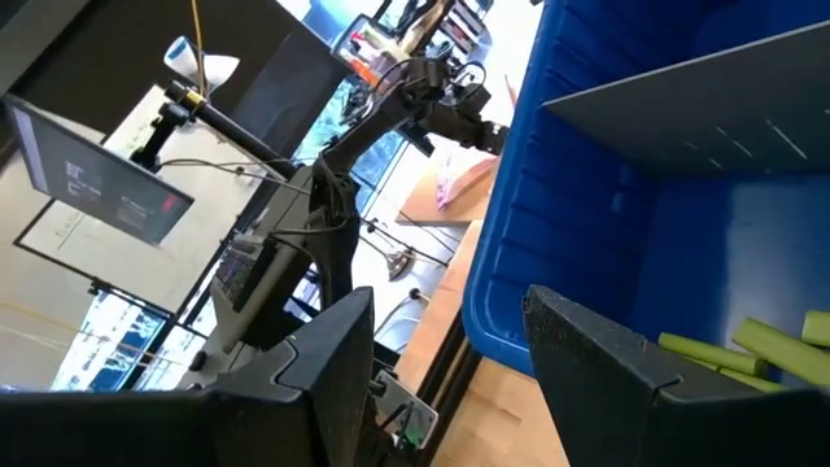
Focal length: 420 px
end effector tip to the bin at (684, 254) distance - 0.393 meters
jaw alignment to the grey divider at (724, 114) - right: 0.213 meters, then up: 0.031 meters
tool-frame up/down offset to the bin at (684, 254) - down: 0.108 meters
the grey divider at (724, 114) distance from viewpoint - 0.301 meters
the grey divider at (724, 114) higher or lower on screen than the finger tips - higher
